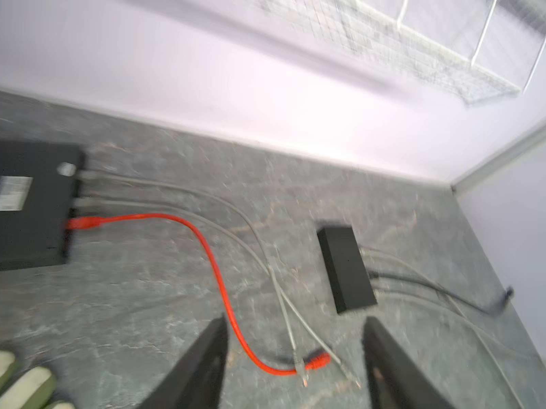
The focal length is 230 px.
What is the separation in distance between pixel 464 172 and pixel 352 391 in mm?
702

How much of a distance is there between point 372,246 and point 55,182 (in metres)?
0.526

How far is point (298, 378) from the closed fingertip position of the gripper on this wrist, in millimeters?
281

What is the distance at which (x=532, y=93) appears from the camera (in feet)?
1.525

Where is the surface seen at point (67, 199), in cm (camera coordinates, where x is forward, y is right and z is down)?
(31.8, -26.2, -0.6)

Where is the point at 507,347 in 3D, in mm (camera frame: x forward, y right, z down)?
(458, 503, 286)

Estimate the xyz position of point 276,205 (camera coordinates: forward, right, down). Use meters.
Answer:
(0.447, 0.009, 0.001)

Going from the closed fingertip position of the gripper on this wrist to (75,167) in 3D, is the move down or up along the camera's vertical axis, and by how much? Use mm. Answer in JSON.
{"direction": "up", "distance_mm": 98}

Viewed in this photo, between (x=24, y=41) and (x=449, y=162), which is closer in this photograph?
(x=24, y=41)

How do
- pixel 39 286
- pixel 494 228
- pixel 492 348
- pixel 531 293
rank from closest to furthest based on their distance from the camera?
pixel 39 286 → pixel 492 348 → pixel 531 293 → pixel 494 228

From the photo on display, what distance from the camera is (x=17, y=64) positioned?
382mm

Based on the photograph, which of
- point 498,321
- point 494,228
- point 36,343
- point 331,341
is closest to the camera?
point 36,343

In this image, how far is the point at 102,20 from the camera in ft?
1.128

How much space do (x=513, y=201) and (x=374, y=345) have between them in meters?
0.822

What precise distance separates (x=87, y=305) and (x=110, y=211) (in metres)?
0.117

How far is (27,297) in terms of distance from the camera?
0.278 m

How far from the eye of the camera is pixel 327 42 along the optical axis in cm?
38.1

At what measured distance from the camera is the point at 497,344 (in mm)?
453

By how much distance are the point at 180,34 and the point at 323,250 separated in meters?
0.405

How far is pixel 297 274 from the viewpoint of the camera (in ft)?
1.278

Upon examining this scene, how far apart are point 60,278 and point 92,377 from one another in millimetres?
113

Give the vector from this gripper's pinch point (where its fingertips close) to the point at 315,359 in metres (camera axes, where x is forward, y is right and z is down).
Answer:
(0.230, 0.055, 0.155)

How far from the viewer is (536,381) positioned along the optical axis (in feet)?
1.435

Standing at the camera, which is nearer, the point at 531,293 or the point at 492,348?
the point at 492,348

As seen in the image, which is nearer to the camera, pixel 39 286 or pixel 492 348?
pixel 39 286

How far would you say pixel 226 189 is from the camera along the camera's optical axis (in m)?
0.429

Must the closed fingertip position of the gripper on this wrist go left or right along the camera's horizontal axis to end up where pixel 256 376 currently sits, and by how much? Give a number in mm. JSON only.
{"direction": "left", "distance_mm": 27}
